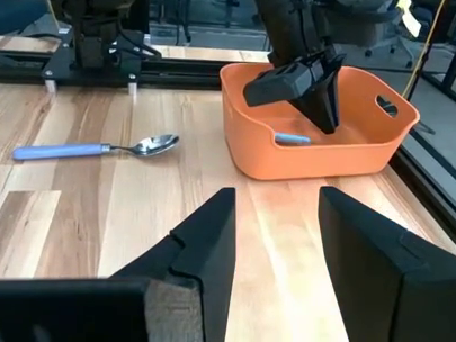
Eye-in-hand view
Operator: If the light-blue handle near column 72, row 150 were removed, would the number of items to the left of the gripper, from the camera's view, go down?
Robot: Yes
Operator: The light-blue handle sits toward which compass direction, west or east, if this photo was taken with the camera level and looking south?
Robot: East
